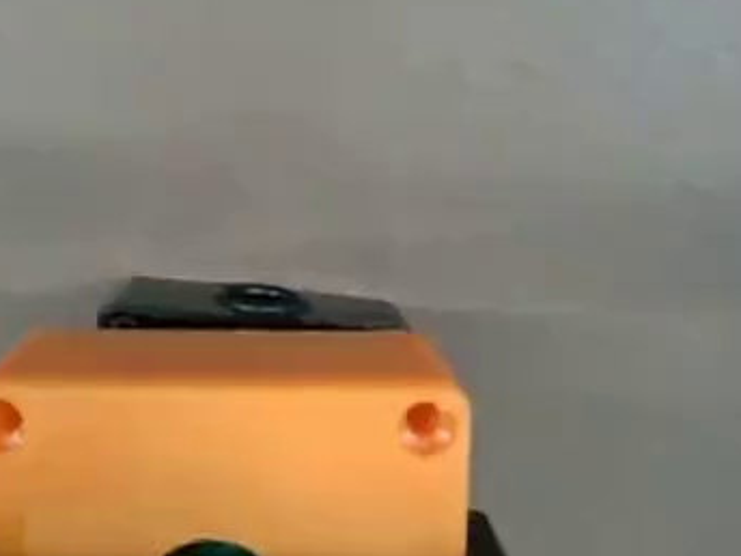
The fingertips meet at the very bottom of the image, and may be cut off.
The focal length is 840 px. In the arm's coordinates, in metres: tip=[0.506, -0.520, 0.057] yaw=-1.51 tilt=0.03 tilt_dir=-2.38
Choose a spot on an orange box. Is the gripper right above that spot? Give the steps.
Orange box: at (212, 548)
Where the gripper would land: (228, 530)
Error right in the image ≈ 0.000 m
Error up in the image ≈ 0.011 m (measured parallel to the ground, though from here the point appears below the landing spot)
Image right, in the arm's axes = (cos(yaw), sin(yaw)) = (cos(-1.51), sin(-1.51)) = (0.061, -0.998)
Image up, in the arm's axes = (-sin(yaw), cos(yaw)) = (0.998, 0.061)
Move = error right · image right + error up · image up = 0.000 · (0.061, -0.998) + 0.011 · (0.998, 0.061) = (0.011, 0.001) m
Goal = tip + move = (0.506, -0.520) + (0.011, 0.001) = (0.517, -0.519) m
Length of the move = √(0.011² + 0.001²) = 0.011 m
Lined up (within 0.02 m)? 0.011 < 0.02, so yes
